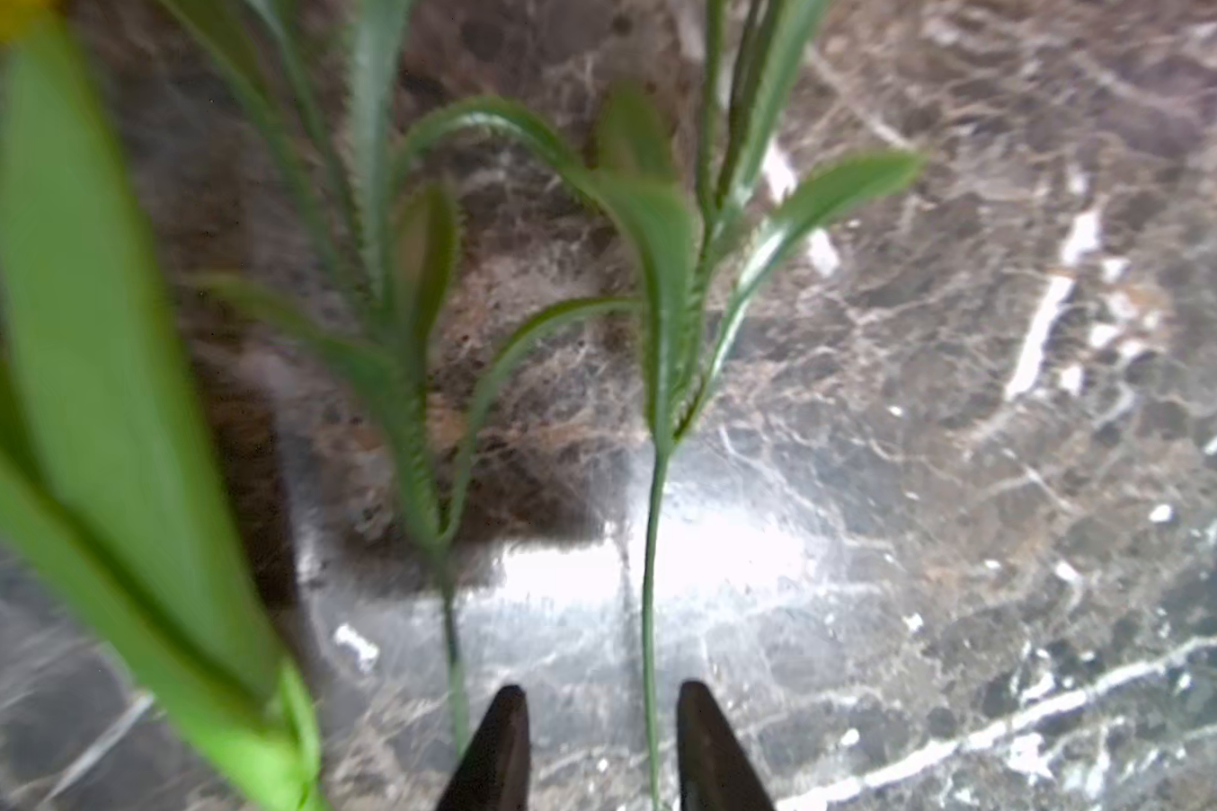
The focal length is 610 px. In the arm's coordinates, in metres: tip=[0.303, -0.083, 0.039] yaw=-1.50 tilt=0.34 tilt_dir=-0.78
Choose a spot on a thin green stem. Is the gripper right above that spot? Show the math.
Thin green stem: at (648, 596)
Spot straight below the gripper: (566, 616)
Gap right in the image ≈ 0.017 m
Gap up in the image ≈ 0.002 m
Image right, in the arm's axes = (cos(yaw), sin(yaw)) = (cos(-1.50), sin(-1.50)) = (0.071, -0.997)
Image up, in the arm's axes = (-sin(yaw), cos(yaw)) = (0.997, 0.071)
Move = gap right × image right + gap up × image up = 0.017 × (0.071, -0.997) + 0.002 × (0.997, 0.071) = (0.003, -0.017) m
Target = tip + move = (0.303, -0.083) + (0.003, -0.017) = (0.306, -0.100) m
Length of the move = √(0.003² + (-0.017)²) = 0.017 m
Lined up (within 0.02 m)? 0.017 < 0.02, so yes
